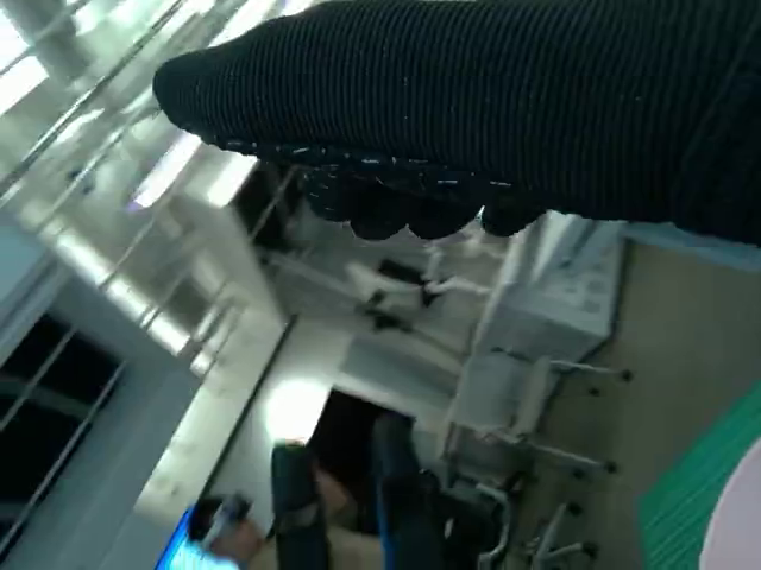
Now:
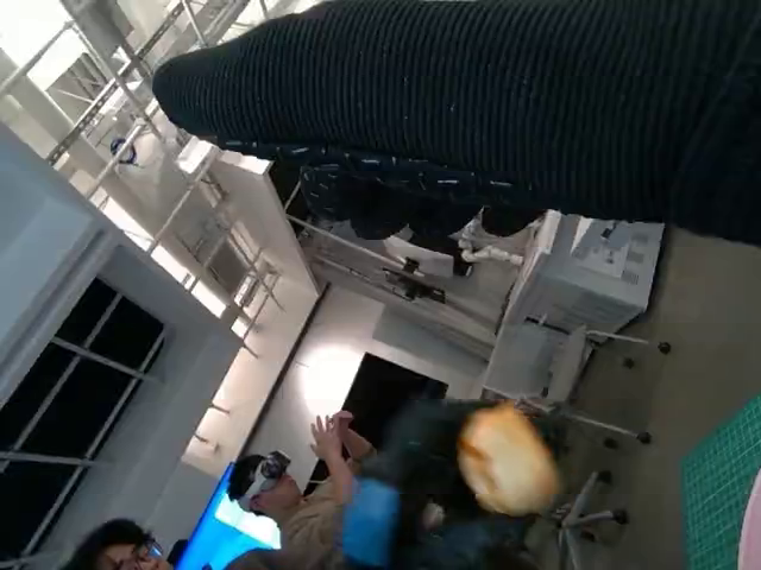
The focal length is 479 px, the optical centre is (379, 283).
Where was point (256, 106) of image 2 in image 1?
on the gripper
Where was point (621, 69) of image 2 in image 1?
on the gripper
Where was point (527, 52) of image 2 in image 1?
on the gripper
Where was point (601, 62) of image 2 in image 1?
on the gripper
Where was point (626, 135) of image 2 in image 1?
on the gripper
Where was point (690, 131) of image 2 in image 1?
on the gripper
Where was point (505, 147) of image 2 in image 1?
on the gripper
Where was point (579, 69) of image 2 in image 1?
on the gripper
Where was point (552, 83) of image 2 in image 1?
on the gripper
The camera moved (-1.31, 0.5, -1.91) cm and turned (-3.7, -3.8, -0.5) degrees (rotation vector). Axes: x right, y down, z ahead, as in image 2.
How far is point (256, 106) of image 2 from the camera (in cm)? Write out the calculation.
In image 1: it moves with the camera, so can't triangulate
Depth ≈ 8.7 cm
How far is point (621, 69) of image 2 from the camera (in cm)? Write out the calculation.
In image 1: it moves with the camera, so can't triangulate
Depth ≈ 6.4 cm
